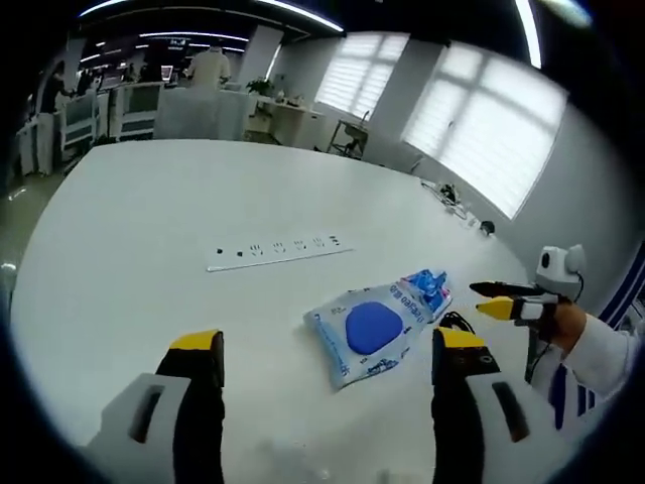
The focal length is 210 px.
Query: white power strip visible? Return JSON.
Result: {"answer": true}
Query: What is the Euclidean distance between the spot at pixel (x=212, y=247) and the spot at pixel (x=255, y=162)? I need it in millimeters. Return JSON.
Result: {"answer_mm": 394}
